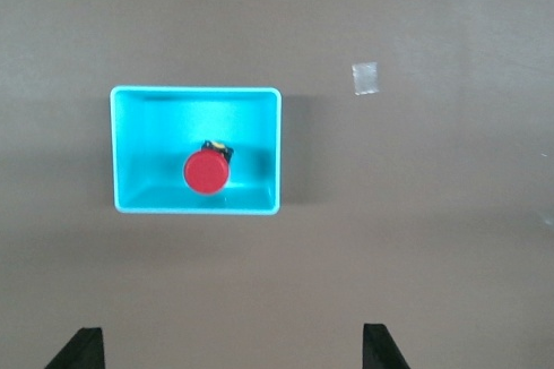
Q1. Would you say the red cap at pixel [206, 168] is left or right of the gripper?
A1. Left.

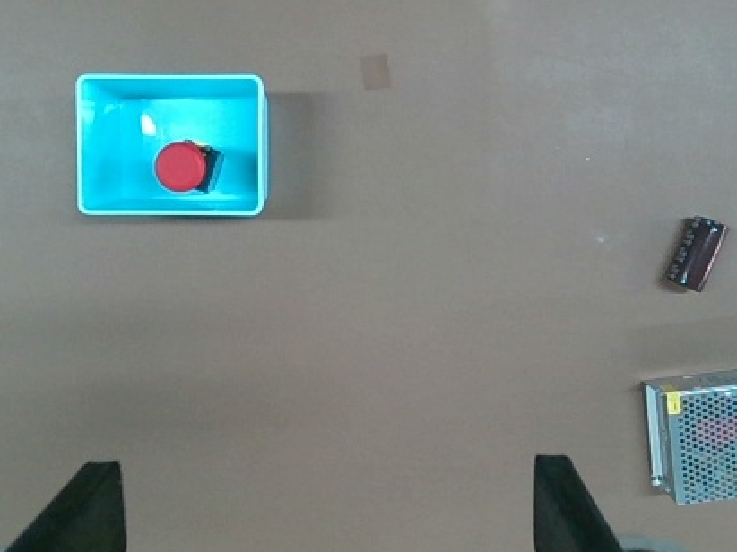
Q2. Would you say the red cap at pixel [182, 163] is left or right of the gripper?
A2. Left.

